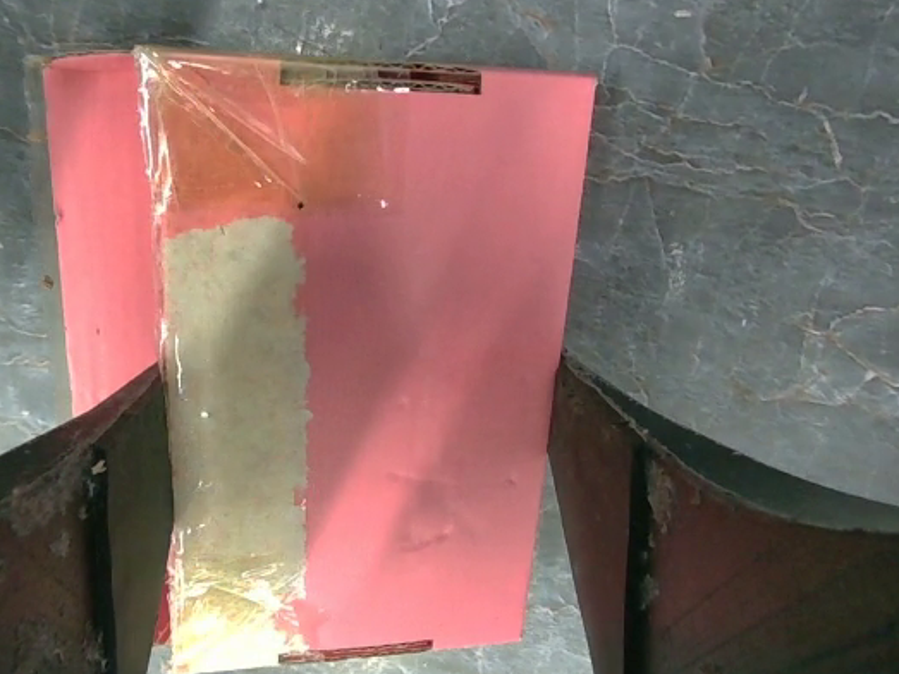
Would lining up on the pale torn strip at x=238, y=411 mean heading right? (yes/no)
no
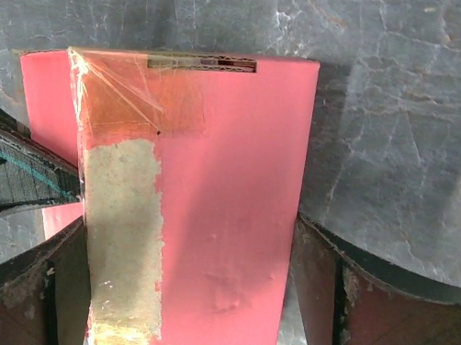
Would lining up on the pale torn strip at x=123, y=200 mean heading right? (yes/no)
no
